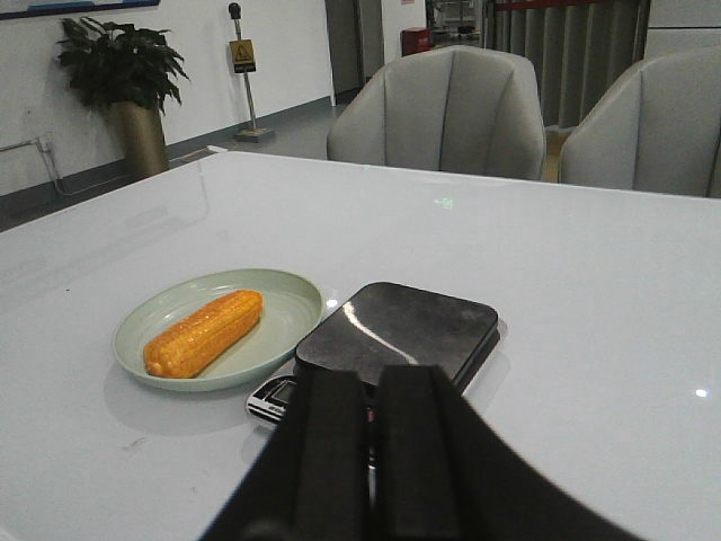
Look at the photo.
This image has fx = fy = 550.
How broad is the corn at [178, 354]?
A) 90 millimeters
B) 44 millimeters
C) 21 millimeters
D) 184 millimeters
B

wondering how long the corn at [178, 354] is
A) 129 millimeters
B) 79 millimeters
A

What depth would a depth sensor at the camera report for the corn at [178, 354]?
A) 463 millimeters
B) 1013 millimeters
A

